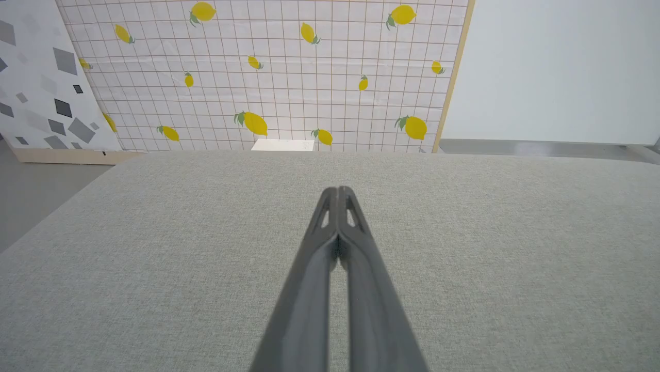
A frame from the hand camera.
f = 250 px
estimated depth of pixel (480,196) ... 31.9 cm
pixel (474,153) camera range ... 113.4 cm
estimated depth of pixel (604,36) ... 84.4 cm
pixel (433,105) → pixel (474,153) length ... 43.9 cm
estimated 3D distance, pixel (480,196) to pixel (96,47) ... 113.1 cm
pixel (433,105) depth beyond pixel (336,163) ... 46.1 cm
